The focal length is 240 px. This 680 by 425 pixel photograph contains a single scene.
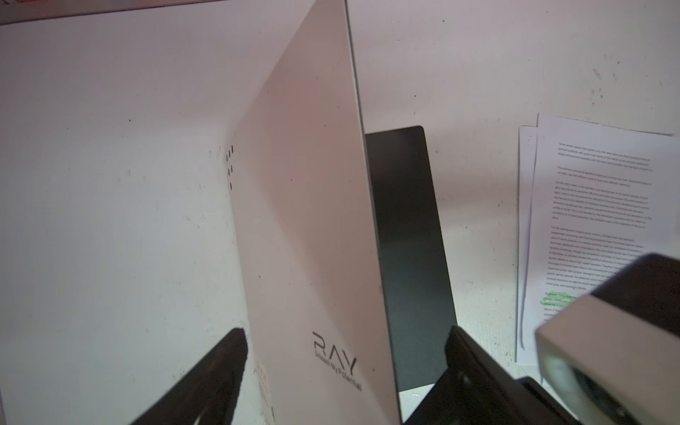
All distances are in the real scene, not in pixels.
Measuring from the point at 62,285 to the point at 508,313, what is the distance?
21.31 inches

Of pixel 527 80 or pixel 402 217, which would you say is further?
pixel 527 80

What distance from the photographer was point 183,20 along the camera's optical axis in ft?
0.96

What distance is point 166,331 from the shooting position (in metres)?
0.28

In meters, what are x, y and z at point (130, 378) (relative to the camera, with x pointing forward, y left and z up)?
(0.274, 0.244, -0.182)

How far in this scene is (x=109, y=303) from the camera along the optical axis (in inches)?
10.81

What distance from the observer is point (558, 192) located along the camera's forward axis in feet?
1.06

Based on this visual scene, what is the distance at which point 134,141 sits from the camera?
283 mm

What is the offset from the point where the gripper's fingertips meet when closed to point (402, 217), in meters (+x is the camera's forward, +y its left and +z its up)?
(0.211, -0.079, 0.041)

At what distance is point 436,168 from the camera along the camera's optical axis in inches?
12.28

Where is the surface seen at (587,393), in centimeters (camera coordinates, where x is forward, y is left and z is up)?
(7.3, -7.5, -5.3)

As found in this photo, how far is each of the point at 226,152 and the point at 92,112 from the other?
16.0cm

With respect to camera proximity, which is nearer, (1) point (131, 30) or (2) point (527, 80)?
(1) point (131, 30)

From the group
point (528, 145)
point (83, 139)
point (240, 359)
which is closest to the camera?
point (240, 359)

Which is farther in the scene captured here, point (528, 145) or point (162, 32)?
point (528, 145)

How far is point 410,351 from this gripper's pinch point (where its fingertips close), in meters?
0.25

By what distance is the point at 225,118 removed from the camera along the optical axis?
293 mm

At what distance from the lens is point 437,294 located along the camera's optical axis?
0.30 m

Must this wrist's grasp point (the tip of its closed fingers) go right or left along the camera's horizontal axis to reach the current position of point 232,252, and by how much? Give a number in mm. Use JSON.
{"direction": "left", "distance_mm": 131}

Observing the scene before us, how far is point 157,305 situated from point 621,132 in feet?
2.12

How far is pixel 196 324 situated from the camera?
281mm

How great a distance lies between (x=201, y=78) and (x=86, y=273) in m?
0.25

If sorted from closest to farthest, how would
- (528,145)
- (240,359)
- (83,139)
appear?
(240,359), (83,139), (528,145)

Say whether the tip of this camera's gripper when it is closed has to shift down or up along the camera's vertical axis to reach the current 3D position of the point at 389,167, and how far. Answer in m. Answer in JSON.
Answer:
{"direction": "up", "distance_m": 0.101}

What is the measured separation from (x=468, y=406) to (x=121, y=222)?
36.4 cm

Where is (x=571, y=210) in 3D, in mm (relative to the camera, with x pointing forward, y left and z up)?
(325, -314, -2)

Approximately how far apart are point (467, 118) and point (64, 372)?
0.56 m
